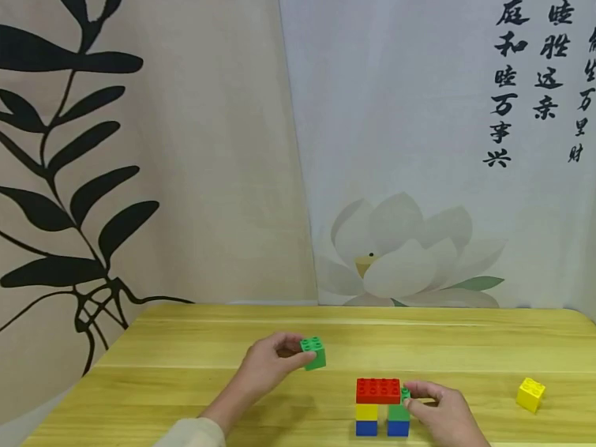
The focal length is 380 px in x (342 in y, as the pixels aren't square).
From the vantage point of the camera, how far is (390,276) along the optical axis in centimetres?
81.1

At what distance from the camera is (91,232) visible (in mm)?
766

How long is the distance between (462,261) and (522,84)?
1.320 feet

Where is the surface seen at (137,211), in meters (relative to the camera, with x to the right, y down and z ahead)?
(-0.300, -0.028, 0.800)

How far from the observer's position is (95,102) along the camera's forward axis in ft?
2.232

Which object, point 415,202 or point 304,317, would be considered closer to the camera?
point 415,202

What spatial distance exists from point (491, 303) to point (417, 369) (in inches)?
10.57

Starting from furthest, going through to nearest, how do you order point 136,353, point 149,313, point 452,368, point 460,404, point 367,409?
1. point 149,313
2. point 136,353
3. point 452,368
4. point 367,409
5. point 460,404

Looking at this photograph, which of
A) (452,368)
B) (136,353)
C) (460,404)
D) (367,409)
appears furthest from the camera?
(136,353)

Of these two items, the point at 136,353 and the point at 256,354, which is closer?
the point at 256,354

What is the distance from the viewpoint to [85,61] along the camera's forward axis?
0.648 m

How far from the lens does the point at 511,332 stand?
73.9 cm

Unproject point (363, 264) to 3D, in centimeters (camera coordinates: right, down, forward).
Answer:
(14.2, 9.6, 80.3)

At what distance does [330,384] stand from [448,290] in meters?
0.335

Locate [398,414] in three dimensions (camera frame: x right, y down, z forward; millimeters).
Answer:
(147, 307, 553)

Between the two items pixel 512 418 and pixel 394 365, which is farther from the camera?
pixel 394 365

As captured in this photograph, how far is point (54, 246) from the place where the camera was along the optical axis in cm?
67.5

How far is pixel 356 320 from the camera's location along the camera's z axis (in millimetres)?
816

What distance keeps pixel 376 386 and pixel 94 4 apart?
75.3 centimetres

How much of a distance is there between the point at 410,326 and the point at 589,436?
349mm

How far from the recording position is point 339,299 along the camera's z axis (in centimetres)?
86.6

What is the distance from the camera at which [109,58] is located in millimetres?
646

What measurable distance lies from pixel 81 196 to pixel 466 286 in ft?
2.524
